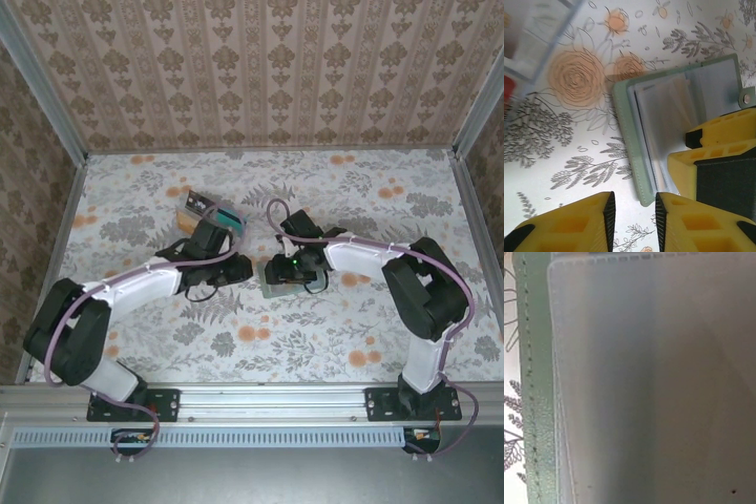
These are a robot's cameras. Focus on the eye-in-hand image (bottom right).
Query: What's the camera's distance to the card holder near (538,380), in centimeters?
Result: about 11.9 cm
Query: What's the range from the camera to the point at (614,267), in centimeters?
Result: about 9.1 cm
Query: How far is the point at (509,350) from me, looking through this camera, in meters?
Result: about 0.124 m
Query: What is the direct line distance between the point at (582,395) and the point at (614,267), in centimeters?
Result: about 2.7 cm
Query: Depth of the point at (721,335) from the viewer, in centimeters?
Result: about 8.7 cm
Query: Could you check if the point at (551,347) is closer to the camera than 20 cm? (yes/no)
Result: yes
